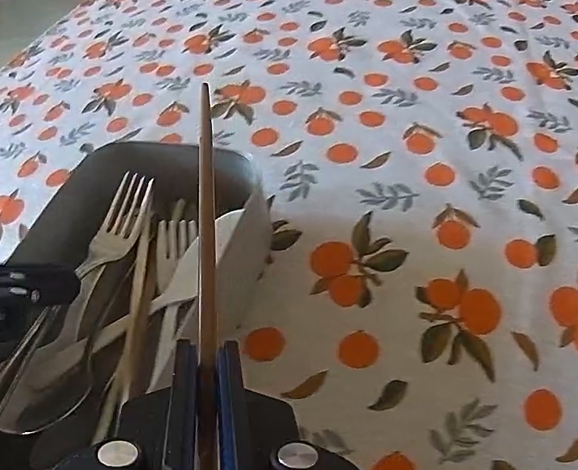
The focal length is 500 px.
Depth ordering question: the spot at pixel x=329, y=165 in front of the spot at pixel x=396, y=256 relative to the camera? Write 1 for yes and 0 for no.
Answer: 0
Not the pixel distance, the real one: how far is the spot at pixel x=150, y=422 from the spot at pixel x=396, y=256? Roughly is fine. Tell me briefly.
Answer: Just about 211 millimetres.
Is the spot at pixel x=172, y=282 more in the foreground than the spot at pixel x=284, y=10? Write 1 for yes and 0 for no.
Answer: 1
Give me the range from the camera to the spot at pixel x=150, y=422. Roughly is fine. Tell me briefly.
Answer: Estimated at 89 millimetres.
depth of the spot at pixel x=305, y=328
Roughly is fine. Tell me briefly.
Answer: 257 millimetres or so.
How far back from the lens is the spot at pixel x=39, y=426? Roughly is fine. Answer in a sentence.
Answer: The spot at pixel x=39, y=426 sits about 210 millimetres away.
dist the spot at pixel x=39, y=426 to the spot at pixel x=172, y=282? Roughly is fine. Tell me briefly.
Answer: About 108 millimetres apart.
